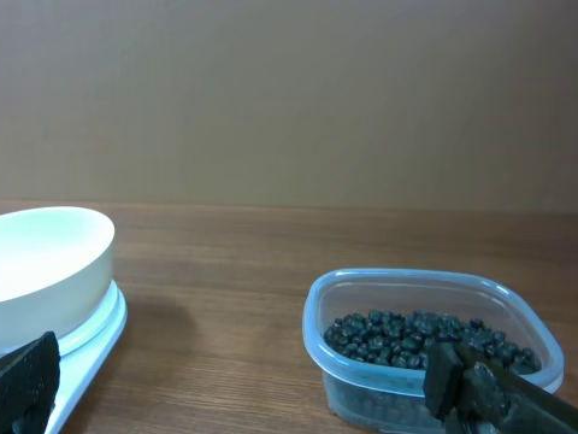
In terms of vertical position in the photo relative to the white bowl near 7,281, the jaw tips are further down.
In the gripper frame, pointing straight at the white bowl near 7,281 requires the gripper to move down.
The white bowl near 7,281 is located 38.3 centimeters from the end effector's fingertips.
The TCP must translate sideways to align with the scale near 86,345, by 14.0 centimeters left.
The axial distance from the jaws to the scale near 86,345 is 18.3 centimeters.
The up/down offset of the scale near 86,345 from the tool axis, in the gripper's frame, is 16.6 centimeters down.
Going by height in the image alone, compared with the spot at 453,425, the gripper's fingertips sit higher.
